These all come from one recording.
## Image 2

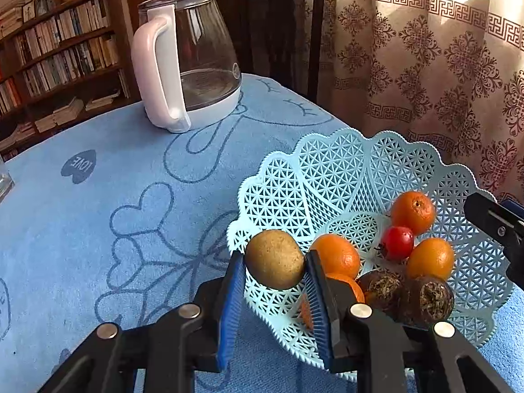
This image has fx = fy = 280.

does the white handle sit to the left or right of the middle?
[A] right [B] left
[B] left
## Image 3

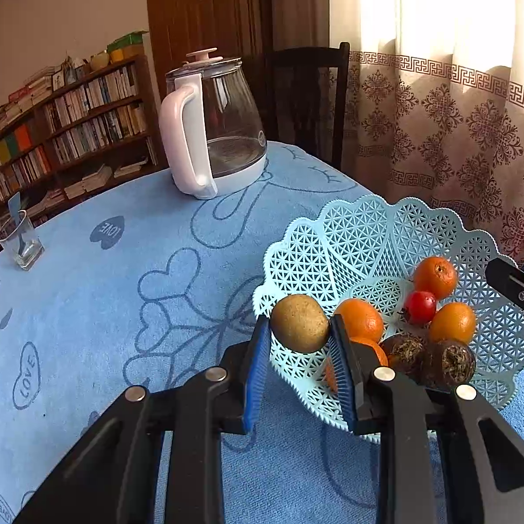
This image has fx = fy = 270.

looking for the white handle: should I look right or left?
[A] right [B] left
[B] left
